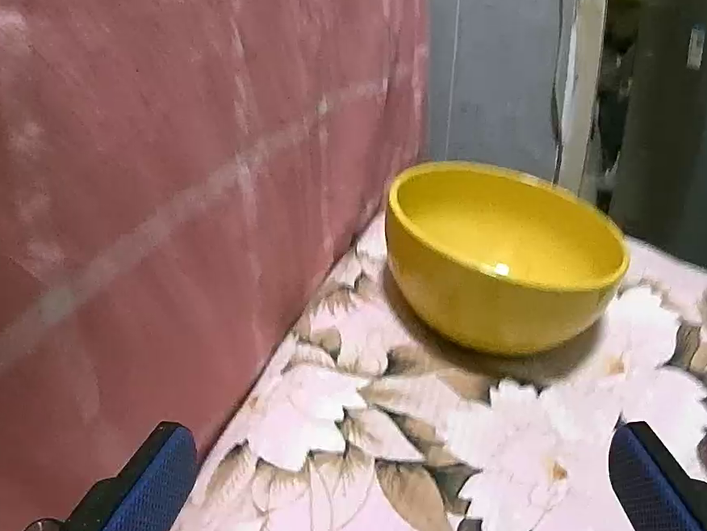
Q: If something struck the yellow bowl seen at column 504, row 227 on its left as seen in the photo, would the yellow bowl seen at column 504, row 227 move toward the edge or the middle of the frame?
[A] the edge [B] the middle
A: [A]
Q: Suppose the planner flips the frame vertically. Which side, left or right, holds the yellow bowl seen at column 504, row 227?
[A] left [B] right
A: [B]
